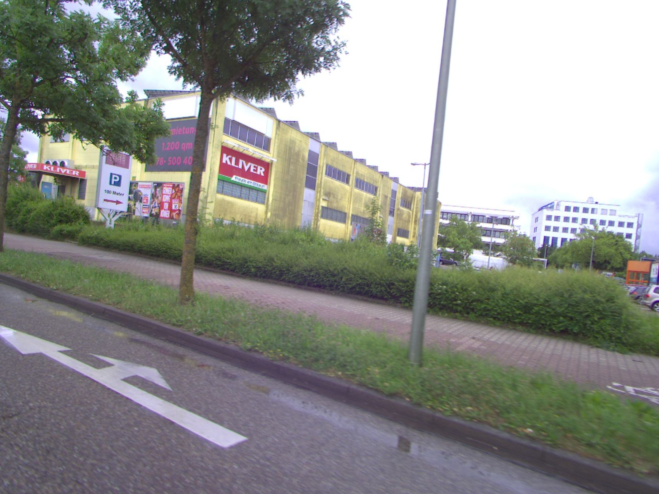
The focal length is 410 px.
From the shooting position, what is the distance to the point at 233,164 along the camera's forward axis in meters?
32.9

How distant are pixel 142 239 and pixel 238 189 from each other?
1628cm

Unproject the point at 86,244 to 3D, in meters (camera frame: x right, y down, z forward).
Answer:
(-12.07, -0.09, 20.57)

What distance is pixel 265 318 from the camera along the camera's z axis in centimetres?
655

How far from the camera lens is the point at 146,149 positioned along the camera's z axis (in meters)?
15.3

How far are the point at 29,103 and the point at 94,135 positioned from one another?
106 inches

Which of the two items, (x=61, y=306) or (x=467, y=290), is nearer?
(x=61, y=306)

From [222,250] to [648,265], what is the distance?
65.2m

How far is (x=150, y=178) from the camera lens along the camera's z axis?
35124mm

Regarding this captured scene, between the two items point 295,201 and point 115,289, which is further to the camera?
point 295,201

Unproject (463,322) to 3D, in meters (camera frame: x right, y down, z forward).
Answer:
(3.26, 1.77, 9.83)

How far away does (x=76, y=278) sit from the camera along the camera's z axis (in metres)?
9.15

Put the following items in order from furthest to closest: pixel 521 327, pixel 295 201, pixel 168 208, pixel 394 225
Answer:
pixel 394 225 > pixel 295 201 > pixel 168 208 > pixel 521 327

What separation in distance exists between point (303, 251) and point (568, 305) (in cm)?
835

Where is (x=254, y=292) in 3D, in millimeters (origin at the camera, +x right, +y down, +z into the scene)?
(-2046, 1196, 11171)

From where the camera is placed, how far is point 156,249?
56.8 ft

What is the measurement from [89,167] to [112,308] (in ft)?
129

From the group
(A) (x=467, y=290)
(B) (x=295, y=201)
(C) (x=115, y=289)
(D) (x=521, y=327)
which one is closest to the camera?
(C) (x=115, y=289)

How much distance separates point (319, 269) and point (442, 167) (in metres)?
7.90

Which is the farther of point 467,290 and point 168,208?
point 168,208

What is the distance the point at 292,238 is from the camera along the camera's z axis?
650 inches

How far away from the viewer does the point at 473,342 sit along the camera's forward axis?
7619 mm

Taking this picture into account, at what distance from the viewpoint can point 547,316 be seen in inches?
370
